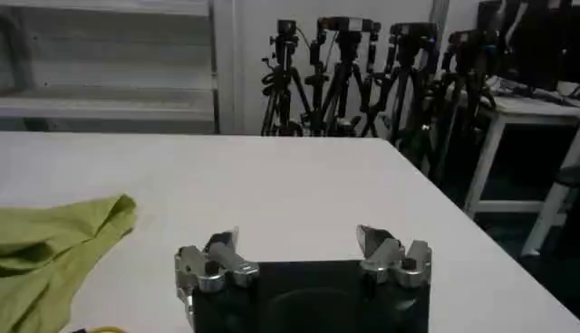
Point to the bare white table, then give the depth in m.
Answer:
(273, 182), 0.519 m

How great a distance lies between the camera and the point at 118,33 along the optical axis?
1330 mm

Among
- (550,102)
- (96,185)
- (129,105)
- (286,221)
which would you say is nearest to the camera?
(286,221)

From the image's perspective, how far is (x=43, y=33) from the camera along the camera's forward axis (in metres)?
1.31

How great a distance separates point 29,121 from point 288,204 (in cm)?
157.5

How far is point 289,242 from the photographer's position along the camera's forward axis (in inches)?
14.80

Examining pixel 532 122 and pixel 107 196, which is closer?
pixel 107 196

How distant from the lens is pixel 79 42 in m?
1.33

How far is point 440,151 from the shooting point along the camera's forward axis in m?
1.35

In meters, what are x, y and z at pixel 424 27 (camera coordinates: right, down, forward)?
(0.507, -0.560, 1.153)

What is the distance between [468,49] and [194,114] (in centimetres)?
117.4

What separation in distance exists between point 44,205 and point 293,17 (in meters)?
1.45

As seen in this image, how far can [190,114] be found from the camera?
1.10m

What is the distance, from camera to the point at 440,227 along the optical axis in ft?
1.37

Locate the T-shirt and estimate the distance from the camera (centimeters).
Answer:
[53, 240], 35.2 centimeters

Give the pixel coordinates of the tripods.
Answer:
[363,73]

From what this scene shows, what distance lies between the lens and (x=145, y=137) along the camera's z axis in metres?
0.69

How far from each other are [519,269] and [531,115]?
1.20 metres

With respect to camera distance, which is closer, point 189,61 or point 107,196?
point 107,196

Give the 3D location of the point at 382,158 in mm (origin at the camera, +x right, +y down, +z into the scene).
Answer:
(190, -29, 638)
